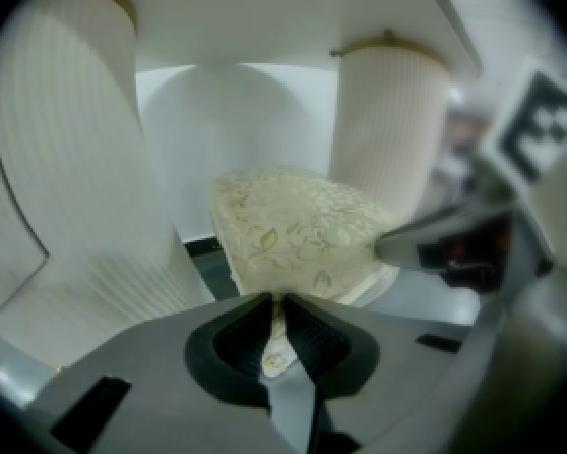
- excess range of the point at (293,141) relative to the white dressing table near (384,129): 297 millimeters.
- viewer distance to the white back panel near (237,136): 436 millimeters.
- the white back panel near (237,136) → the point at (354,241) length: 485 millimeters.
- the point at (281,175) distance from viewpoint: 220 millimeters.
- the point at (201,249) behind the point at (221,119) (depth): 269 millimeters.
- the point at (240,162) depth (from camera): 493 millimeters.
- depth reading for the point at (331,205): 171 millimeters.
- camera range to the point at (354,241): 144 millimeters.
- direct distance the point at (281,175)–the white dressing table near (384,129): 229 millimeters.
